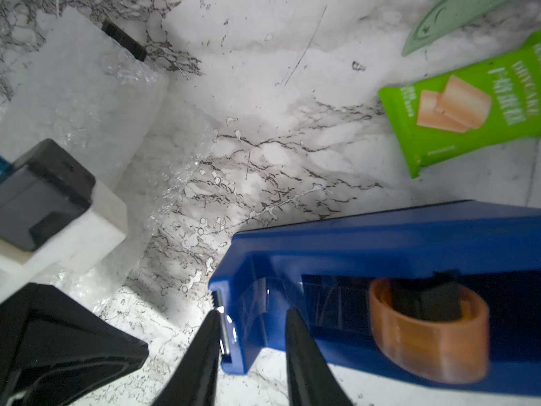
Which is nearer to the camera, would you say: the spot at pixel (149, 348) or the spot at pixel (343, 25)?

the spot at pixel (343, 25)

Tell me if the spot at pixel (156, 278) is nearer to the camera than 0.076 m.

no

Say the depth of the spot at pixel (343, 189). A rough figure will do.

0.16 m

How far off is the spot at pixel (230, 301) from whoever took this picture? A rough figure will do.

0.10 m

